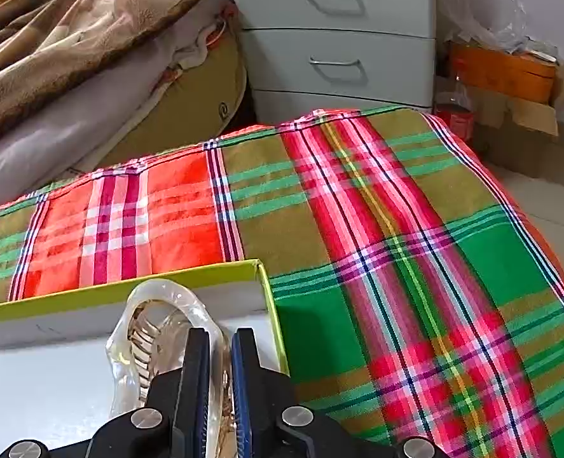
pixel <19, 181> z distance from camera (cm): 41.9
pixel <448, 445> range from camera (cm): 12.5
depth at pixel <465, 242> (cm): 19.0
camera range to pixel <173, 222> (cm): 22.1
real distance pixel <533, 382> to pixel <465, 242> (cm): 8.1
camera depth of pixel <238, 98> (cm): 80.0
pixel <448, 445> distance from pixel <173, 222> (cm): 18.3
